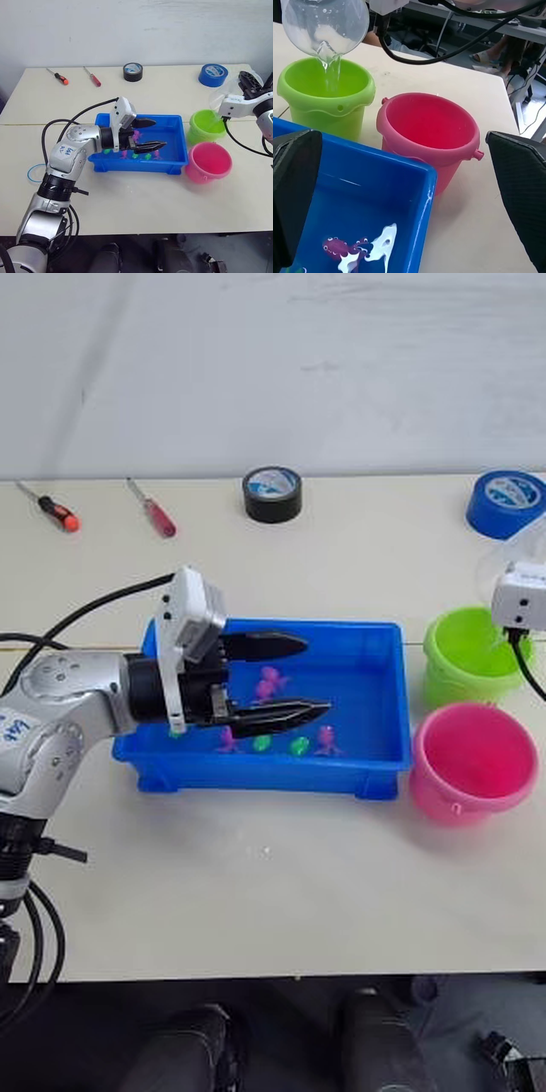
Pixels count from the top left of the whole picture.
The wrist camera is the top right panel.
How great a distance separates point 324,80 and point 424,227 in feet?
0.755

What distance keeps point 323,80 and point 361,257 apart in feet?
0.710

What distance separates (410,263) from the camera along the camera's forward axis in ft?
0.458

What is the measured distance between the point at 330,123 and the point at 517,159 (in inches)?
8.60

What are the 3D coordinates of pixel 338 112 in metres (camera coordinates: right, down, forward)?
(-0.075, -0.024, 0.256)

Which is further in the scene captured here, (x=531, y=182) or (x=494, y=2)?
(x=494, y=2)

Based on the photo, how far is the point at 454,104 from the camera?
0.288 m

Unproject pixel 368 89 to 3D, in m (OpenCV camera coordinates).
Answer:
(-0.046, -0.052, 0.274)

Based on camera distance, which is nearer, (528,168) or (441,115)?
(528,168)

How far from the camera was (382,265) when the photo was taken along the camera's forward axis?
19.4cm

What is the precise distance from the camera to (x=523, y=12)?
26.8 cm

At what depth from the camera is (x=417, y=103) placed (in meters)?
0.291

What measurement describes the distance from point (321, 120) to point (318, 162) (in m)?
0.172

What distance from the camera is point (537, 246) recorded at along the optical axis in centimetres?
7.1

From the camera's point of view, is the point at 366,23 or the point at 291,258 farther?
the point at 366,23

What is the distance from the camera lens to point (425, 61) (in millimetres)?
323

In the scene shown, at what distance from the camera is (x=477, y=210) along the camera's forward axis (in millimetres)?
281
